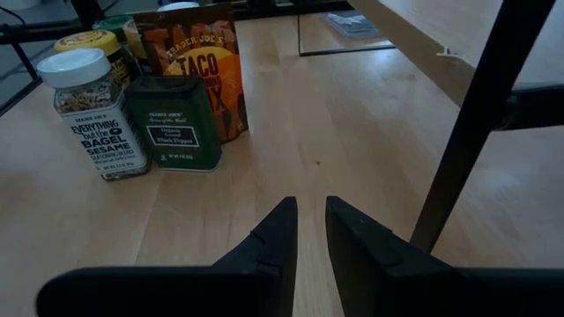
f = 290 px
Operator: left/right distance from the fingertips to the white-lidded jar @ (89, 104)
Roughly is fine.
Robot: left 159 mm
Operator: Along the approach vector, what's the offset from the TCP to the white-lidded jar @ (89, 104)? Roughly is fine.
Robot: 120 mm
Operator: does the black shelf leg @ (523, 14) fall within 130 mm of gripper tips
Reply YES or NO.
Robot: YES
